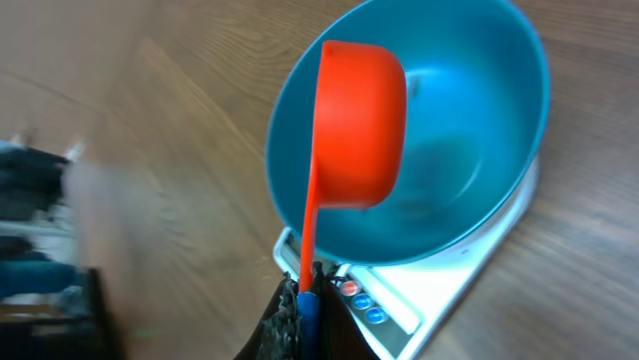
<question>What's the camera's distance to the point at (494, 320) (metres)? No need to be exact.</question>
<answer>0.21 m.</answer>
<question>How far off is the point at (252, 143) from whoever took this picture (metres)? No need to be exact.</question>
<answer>0.41 m.</answer>
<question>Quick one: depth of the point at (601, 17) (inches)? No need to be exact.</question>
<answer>9 in.</answer>
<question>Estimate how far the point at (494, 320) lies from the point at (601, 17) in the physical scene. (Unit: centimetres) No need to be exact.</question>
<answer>22 cm.</answer>
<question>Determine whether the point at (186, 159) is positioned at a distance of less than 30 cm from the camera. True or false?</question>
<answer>False.</answer>
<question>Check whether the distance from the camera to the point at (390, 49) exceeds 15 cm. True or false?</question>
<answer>True.</answer>
